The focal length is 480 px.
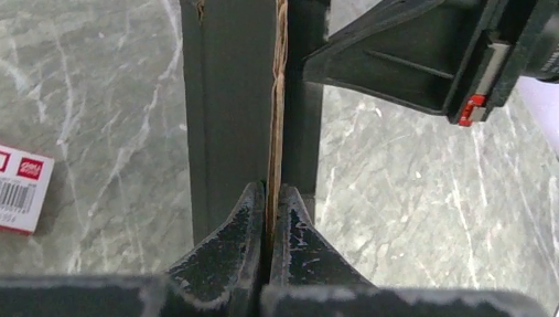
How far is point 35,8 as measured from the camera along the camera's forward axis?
0.28 meters

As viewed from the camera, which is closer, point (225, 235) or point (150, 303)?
point (150, 303)

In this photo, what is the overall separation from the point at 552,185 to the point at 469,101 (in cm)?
40.6

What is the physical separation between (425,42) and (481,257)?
0.28m

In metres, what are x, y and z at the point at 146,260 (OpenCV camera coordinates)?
(-0.075, 0.057, 0.274)

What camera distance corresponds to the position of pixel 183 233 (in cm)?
29.1

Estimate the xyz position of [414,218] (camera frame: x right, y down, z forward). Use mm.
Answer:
(116, 51, 409)

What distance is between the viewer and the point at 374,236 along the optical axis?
1.237 feet

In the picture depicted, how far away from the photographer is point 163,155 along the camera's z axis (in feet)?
0.98

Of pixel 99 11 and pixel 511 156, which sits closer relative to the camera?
pixel 99 11

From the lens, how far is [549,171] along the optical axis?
1.878 ft

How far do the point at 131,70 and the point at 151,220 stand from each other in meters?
0.10

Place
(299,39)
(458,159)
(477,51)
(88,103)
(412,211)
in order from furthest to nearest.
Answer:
(458,159) > (412,211) > (88,103) > (299,39) > (477,51)

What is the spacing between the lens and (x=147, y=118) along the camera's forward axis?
29.9 centimetres

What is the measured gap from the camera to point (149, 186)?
28.7 centimetres

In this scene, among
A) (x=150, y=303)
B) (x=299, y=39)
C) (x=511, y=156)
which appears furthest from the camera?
(x=511, y=156)

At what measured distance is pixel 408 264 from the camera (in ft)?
1.28

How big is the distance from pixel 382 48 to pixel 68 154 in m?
0.18

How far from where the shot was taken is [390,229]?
39.0cm

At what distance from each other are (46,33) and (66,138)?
6.5 cm

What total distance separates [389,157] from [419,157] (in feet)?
0.13

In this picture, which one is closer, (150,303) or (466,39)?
(150,303)

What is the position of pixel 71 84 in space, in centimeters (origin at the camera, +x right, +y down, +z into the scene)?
(-12.1, -4.3, 27.8)
